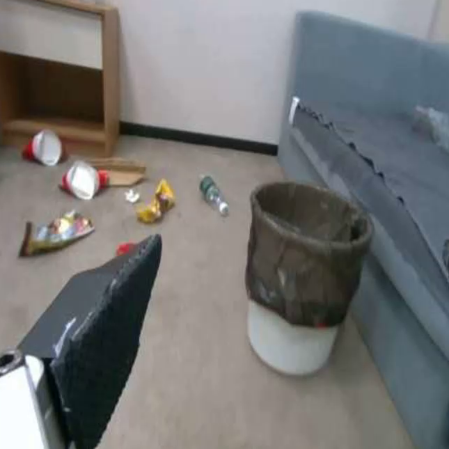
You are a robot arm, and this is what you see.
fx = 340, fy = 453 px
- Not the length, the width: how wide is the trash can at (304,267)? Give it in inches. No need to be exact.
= 9
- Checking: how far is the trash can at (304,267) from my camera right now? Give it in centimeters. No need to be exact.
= 61
